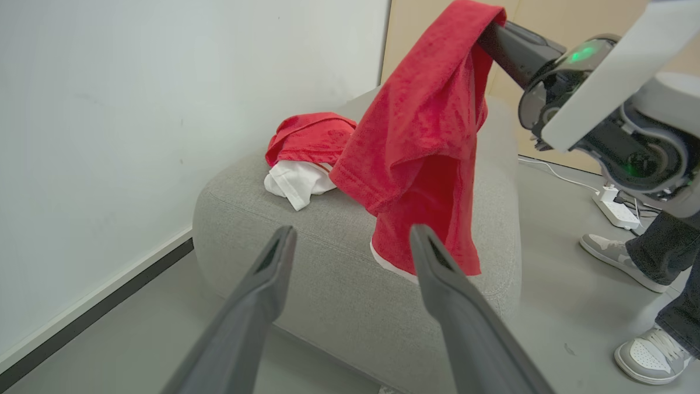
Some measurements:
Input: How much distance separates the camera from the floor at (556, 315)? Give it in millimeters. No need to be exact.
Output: 727 millimetres
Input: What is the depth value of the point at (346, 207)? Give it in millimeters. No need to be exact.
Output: 437 millimetres
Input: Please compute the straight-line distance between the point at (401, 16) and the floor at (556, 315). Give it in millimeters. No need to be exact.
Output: 1351 millimetres
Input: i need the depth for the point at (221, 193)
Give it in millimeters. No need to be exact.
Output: 478 millimetres
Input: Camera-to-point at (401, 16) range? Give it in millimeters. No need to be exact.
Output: 1353 millimetres
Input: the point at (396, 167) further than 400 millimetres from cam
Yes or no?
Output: no
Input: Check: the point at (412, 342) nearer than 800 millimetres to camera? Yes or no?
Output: yes
